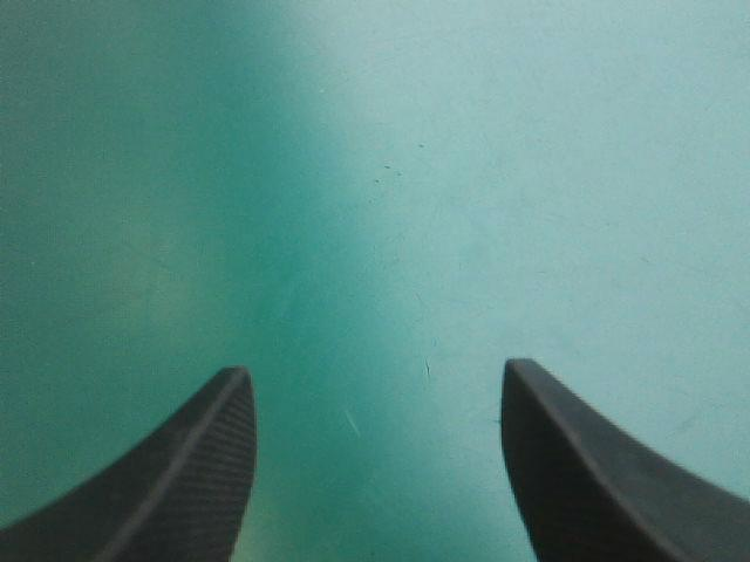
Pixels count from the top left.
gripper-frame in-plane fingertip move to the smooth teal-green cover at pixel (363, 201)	left by 3 millimetres / down by 38 millimetres
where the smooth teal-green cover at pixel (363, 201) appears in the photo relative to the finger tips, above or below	above
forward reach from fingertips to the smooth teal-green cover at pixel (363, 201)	287 millimetres
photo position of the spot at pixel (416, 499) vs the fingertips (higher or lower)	lower
